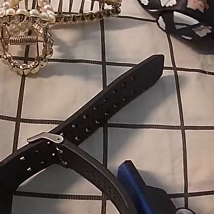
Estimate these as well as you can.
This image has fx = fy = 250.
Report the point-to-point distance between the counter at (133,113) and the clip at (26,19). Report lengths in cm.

~7.6 centimeters

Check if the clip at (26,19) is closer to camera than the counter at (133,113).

yep

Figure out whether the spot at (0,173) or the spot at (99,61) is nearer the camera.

the spot at (0,173)

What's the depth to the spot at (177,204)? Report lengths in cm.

~12.7 centimeters

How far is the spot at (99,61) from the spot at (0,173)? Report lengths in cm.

~8.6 centimeters

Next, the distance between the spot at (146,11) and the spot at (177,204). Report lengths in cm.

~12.9 centimeters

